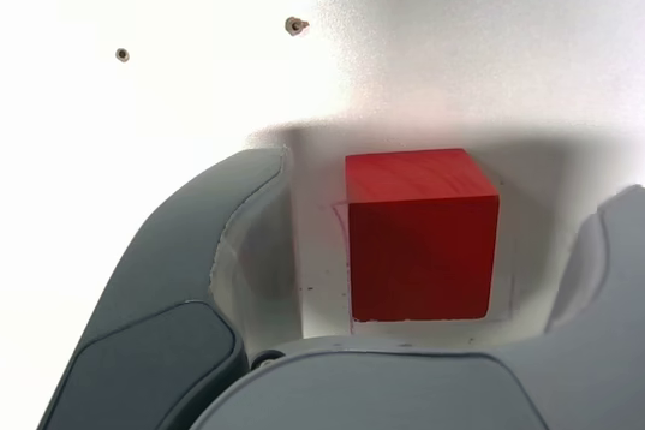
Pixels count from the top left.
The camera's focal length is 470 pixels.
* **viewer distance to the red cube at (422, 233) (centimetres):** 12.8
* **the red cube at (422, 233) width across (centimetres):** 4.1
